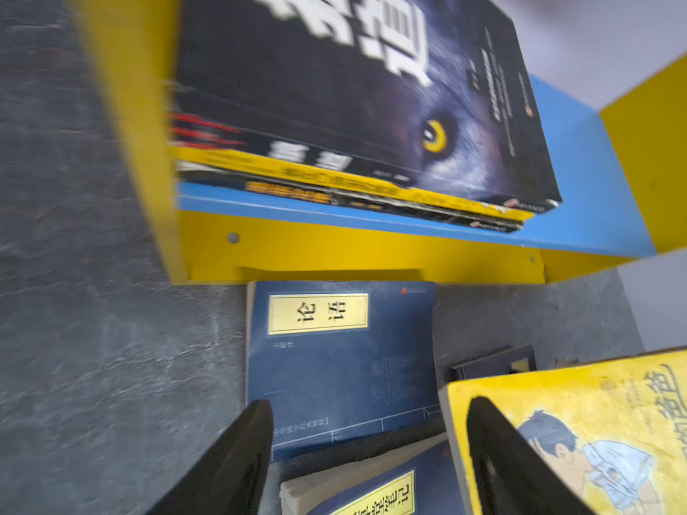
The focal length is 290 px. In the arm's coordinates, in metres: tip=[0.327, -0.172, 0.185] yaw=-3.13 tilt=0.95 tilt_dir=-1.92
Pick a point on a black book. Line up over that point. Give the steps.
Black book: at (347, 85)
Spot straight below the gripper: (267, 395)
Offset right in the image: about -0.014 m, after correcting for the viewing angle (in raw pixels, the point is right of the landing spot)
Offset up in the image: about 0.118 m
Image right, in the arm's axes = (cos(yaw), sin(yaw)) = (cos(-3.13), sin(-3.13)) = (-1.000, -0.012)
Image up, in the arm's axes = (-sin(yaw), cos(yaw)) = (0.012, -1.000)
Move = offset right * image right + offset up * image up = -0.014 * (-1.000, -0.012) + 0.118 * (0.012, -1.000) = (0.015, -0.118) m
Target = tip + move = (0.327, -0.172) + (0.015, -0.118) = (0.342, -0.290) m
Length of the move = sqrt(0.015^2 + (-0.118)^2) = 0.119 m
Lined up before the move (within 0.02 m)? 0.119 >= 0.02, so no
